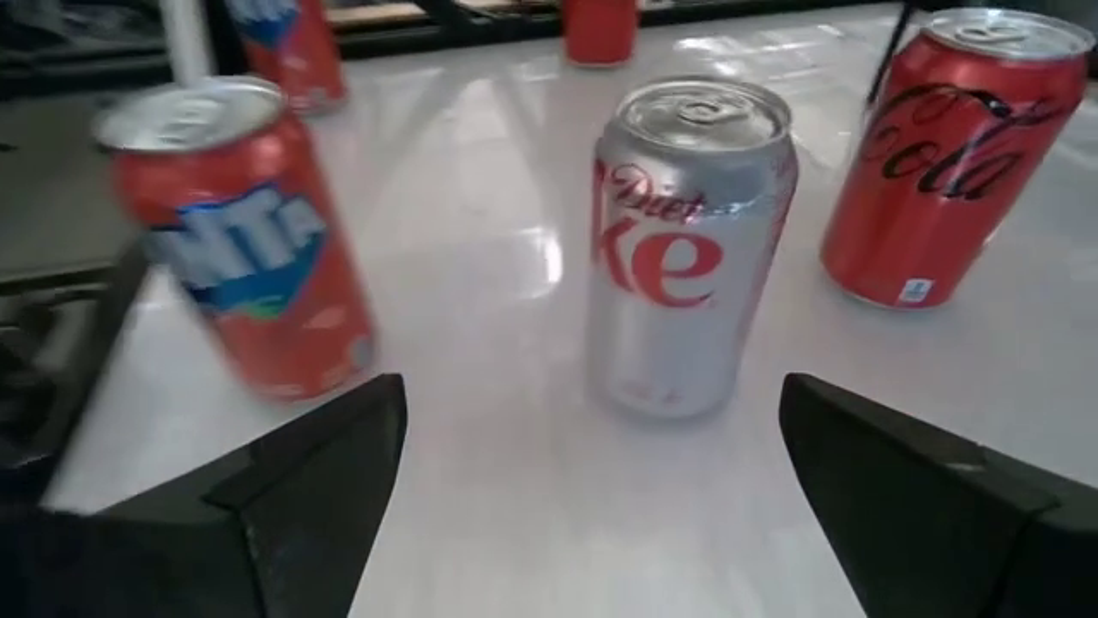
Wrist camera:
The silver can near (695, 155): how wide?
Options: 6.0 centimetres | 8.7 centimetres | 12.8 centimetres | 18.7 centimetres
=> 6.0 centimetres
So how far away from us is the red strawberry soda can near (283, 28) in this picture?
Options: 18.7 centimetres | 27.7 centimetres | 60.7 centimetres | 41.0 centimetres
=> 41.0 centimetres
what's the real distance the red strawberry soda can near (283, 28) to the silver can near (695, 155)
Options: 6.7 centimetres | 21.3 centimetres | 11.9 centimetres | 38.0 centimetres
=> 38.0 centimetres
